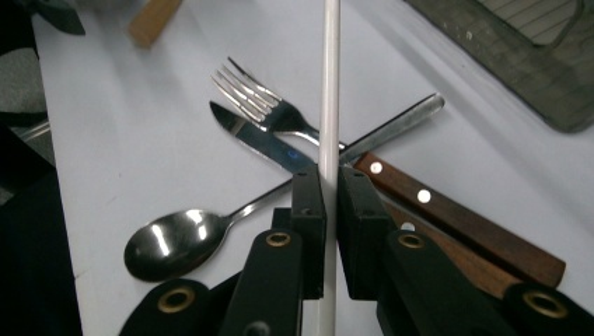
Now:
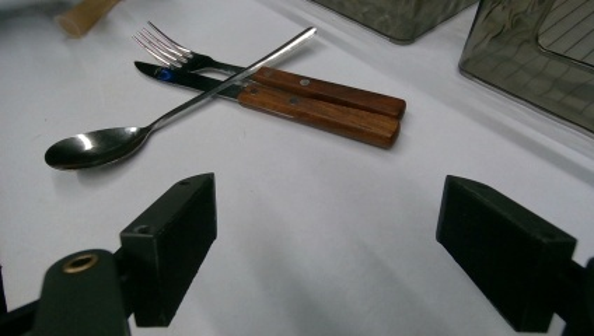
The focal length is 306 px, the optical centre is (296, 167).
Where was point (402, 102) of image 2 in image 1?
[562, 267]
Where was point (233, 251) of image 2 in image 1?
out of view
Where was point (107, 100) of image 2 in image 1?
[181, 157]
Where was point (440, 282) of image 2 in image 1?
out of view
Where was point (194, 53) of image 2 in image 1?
[278, 100]
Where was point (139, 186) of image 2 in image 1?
hidden
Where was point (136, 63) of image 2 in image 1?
[212, 105]
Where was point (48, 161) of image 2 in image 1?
[127, 265]
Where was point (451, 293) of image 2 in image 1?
out of view
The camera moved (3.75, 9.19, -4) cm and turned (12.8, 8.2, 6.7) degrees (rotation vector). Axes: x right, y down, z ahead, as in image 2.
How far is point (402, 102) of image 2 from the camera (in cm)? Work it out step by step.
Same point in image 1: (562, 267)
Lens distortion: small
With the camera's turn undone = (562, 267) rotated by (-12.8, -8.2, -6.7) degrees = (525, 303)
Disparity in y = 303 - 102 = 201 px
Pixels from centre = 303 - 167 = 136 px
Depth = (focal length * move down - pixels from centre * move ahead) / disparity = (306 * 9.19 - 136 * (-4)) / 201 = (2812.14 - (-544)) / 201 = 3356.14 / 201 = 16.7 cm
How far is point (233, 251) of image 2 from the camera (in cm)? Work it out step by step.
Same point in image 1: out of view, so can't triangulate
Estimated depth ~ 13.4 cm
